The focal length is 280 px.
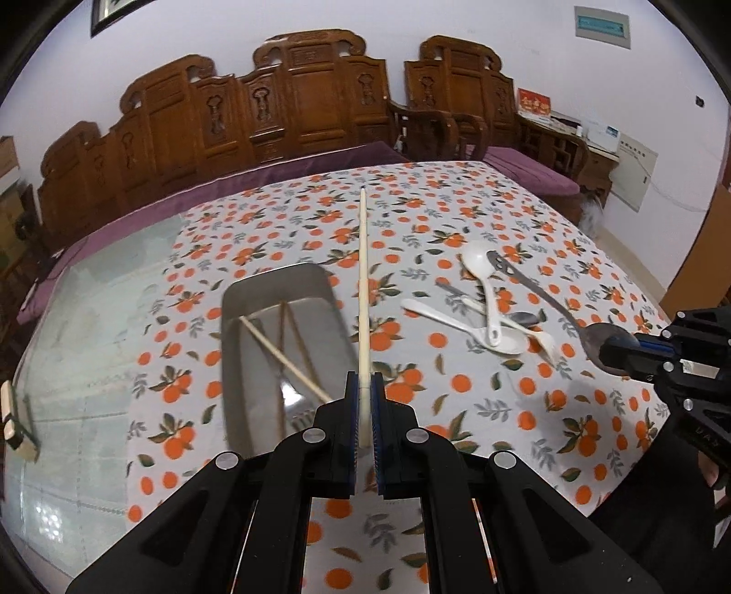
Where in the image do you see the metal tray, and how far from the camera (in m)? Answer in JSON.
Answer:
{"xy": [238, 347], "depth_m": 0.293}

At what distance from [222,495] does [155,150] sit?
1.494m

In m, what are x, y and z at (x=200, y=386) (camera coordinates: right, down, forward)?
(-0.184, 0.085, 0.267)

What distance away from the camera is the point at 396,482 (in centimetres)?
6.5

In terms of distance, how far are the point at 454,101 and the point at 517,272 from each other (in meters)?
1.306

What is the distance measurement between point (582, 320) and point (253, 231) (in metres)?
0.559

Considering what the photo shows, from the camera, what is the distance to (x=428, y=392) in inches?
10.29

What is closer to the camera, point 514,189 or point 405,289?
point 405,289

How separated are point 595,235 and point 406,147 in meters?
1.392

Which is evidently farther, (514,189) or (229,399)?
(514,189)

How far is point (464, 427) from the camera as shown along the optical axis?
0.234 m

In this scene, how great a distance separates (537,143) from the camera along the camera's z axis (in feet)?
3.688

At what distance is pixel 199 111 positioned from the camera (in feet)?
2.842

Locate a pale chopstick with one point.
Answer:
[362, 283]

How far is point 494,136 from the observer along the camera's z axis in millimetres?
1250

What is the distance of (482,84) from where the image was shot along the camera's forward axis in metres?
1.071

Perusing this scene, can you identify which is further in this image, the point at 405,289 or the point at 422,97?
the point at 422,97

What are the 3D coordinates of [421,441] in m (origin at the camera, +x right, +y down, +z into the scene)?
(0.017, 0.039, 0.077)

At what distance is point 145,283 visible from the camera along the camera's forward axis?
1.320 feet
